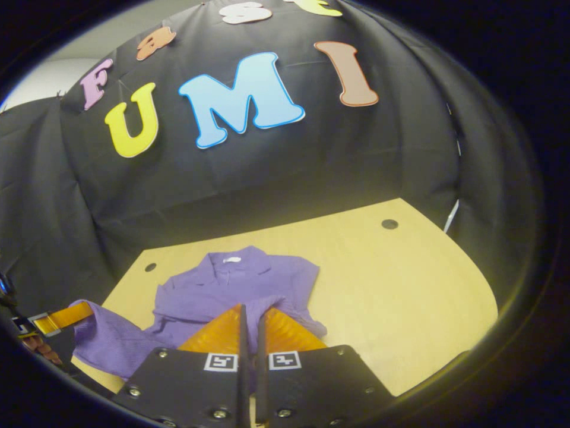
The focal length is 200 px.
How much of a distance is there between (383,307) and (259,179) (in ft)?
1.709

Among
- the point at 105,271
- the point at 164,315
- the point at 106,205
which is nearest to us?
the point at 164,315

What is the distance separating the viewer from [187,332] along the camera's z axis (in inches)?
10.77

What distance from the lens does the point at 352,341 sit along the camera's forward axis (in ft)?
0.837

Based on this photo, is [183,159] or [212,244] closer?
[183,159]

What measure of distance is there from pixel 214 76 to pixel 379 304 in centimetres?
80.4

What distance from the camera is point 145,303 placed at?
1.247ft

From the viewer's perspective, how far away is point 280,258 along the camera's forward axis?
49.0cm

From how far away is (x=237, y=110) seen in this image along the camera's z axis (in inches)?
18.66

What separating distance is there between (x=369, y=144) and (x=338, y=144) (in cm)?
11.2

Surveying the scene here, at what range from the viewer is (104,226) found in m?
0.631

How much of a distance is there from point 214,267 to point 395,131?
78.1 centimetres

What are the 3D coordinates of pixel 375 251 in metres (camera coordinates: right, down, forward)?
(0.244, 0.107, 0.459)

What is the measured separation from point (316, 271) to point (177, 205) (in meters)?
0.539

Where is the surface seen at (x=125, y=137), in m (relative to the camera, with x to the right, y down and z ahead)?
(-0.585, -0.349, 0.477)

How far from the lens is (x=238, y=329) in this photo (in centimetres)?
9.5

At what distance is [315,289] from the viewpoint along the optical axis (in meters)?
0.395

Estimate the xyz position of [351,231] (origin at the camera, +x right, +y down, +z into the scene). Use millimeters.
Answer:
(206, 58, 557)

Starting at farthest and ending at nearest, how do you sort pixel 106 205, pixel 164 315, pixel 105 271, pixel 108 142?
1. pixel 105 271
2. pixel 106 205
3. pixel 108 142
4. pixel 164 315

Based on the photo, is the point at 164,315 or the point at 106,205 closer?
the point at 164,315

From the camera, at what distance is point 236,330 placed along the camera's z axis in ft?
0.303

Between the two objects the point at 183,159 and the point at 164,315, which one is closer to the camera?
the point at 164,315

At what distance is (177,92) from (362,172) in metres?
0.696
